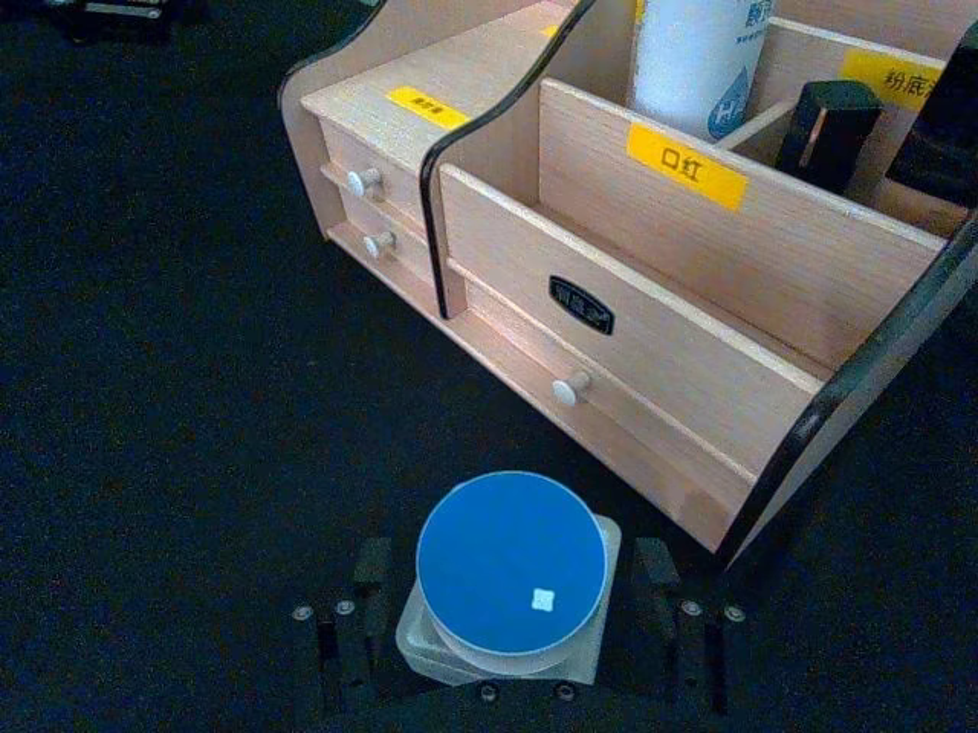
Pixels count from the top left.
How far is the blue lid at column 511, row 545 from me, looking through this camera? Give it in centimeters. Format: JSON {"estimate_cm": 17.0}
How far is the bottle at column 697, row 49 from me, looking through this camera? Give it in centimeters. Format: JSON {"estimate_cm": 20.7}
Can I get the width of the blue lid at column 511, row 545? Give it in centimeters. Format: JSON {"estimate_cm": 5.2}
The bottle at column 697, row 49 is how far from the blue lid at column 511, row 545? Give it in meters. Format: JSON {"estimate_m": 0.178}
